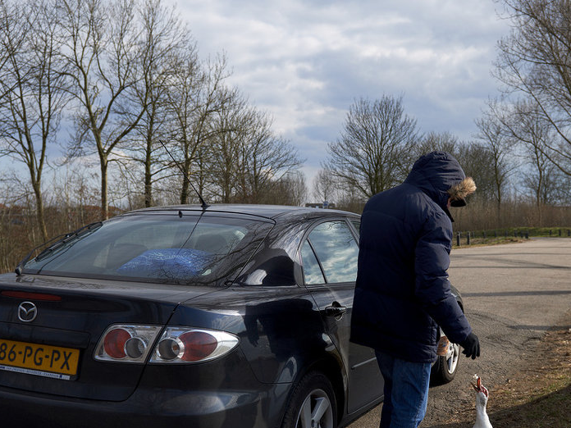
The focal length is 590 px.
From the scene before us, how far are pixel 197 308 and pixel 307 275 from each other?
1.00 m

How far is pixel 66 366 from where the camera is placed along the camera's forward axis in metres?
2.75

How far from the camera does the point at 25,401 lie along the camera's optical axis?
277cm

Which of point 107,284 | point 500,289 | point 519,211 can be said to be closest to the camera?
point 107,284

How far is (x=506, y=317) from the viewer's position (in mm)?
8770

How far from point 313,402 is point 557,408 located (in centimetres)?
201

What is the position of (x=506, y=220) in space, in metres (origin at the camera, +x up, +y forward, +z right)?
(-0.49, 48.37, 18.86)

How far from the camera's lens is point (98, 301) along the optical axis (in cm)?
275

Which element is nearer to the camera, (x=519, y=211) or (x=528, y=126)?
(x=528, y=126)

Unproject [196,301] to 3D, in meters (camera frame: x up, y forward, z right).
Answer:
(-0.40, 2.73, -0.40)

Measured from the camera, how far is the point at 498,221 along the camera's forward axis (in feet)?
157

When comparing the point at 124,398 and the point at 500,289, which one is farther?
the point at 500,289

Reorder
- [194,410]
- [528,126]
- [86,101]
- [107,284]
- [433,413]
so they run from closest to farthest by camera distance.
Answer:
[194,410] → [107,284] → [433,413] → [86,101] → [528,126]

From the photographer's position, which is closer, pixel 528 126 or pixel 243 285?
pixel 243 285

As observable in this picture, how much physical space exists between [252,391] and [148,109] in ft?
78.7

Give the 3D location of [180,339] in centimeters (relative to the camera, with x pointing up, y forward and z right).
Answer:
(-55, 261, -46)

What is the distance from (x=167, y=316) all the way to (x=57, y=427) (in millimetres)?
702

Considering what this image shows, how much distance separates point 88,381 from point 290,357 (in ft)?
3.12

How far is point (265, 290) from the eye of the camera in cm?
312

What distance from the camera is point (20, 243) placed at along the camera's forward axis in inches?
760

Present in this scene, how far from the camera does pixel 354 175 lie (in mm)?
39825

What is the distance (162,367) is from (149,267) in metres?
0.79

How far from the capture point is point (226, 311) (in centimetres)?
275
